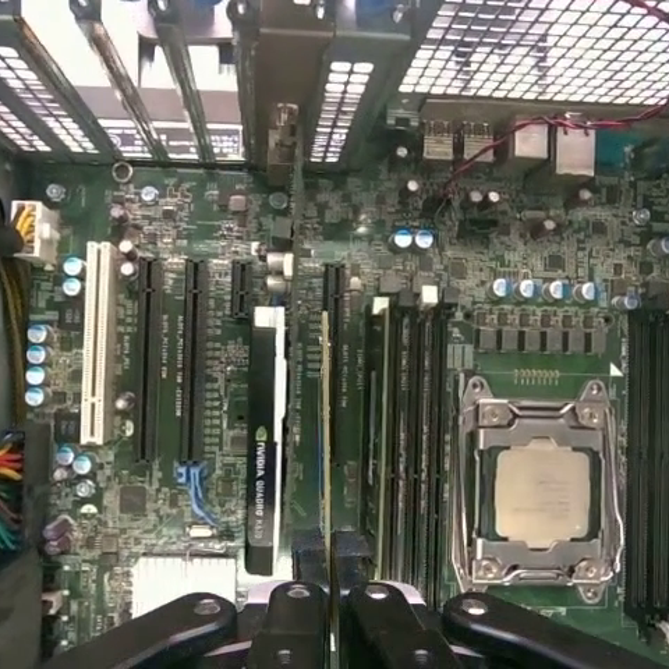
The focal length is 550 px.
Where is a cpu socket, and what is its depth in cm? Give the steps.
Position in the image: (535, 509)
Opposite edges: (535, 584), (539, 400)
Size in the image = √((539 - 535)² + (584 - 400)²) = 184 px
Actual size ≈ 8.3 cm
Distance = focal length × actual size / size in the image = 550 × 8.3 / 184 = 24.8 cm
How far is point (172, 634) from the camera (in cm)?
9.5
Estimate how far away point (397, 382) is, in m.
0.248
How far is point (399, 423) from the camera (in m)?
0.248
